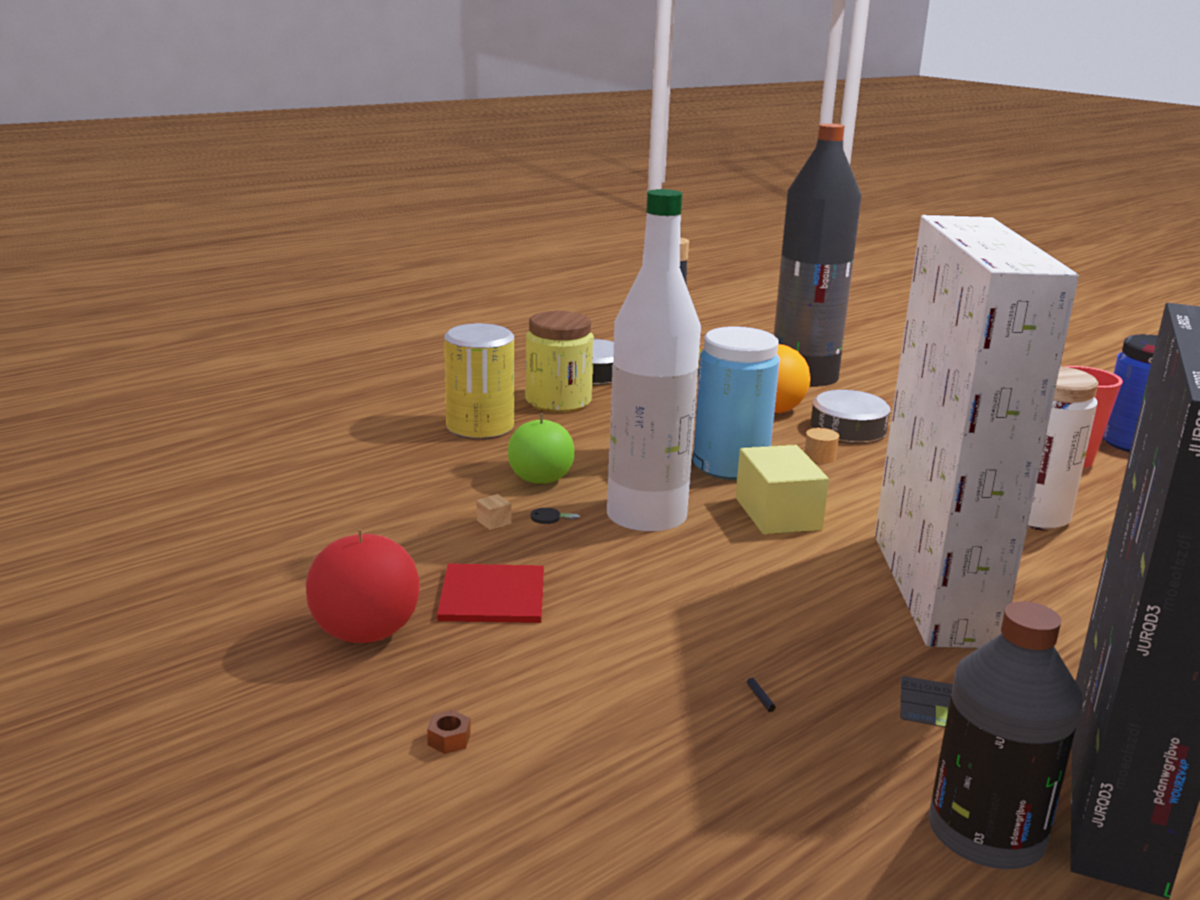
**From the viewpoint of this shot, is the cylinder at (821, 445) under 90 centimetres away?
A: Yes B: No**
B

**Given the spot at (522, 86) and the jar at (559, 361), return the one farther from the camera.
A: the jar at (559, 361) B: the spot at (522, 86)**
B

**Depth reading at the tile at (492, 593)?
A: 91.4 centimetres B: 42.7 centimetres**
A

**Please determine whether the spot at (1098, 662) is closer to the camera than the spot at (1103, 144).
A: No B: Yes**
B

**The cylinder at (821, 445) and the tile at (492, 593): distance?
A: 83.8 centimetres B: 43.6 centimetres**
B

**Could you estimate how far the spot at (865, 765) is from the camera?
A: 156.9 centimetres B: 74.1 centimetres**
B

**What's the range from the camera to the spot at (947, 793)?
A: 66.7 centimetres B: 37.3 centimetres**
A

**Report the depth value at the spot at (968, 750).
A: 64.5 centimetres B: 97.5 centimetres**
A

